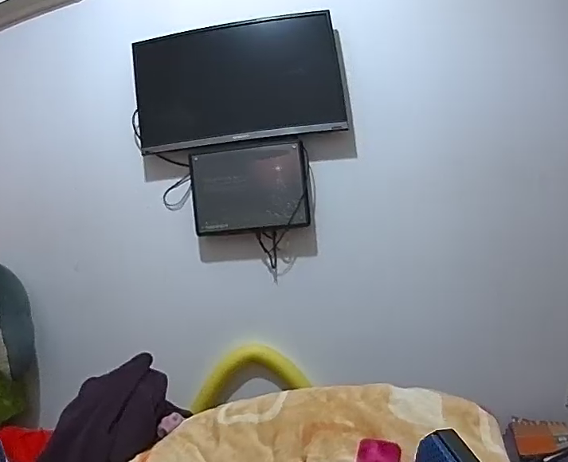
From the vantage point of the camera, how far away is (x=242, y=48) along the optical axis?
1653 mm

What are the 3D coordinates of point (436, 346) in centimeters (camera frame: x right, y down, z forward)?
(55.5, 39.7, 168.0)

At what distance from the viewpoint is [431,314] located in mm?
1679

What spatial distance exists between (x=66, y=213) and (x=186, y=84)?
0.69m

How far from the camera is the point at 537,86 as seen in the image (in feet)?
5.33

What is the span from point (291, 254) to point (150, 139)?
0.64 m

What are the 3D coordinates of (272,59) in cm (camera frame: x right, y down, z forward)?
(-2.7, -59.8, 164.6)

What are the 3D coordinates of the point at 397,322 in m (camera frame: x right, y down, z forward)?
(0.404, 0.311, 1.691)

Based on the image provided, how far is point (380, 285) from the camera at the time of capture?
169.4 cm

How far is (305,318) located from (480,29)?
1267 millimetres

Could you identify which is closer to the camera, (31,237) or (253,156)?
(253,156)

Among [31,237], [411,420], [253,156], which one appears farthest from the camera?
[31,237]

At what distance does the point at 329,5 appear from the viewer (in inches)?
66.56

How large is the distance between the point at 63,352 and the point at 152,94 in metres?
1.08

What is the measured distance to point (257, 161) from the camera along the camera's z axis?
165.1 cm

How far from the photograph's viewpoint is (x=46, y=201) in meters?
1.80

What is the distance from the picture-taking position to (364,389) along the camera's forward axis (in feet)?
3.23

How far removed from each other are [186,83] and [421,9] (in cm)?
90.6

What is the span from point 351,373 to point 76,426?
102.5cm

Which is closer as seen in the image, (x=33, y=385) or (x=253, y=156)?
(x=253, y=156)

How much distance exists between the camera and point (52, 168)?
70.75 inches

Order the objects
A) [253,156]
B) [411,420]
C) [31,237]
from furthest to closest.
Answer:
[31,237], [253,156], [411,420]
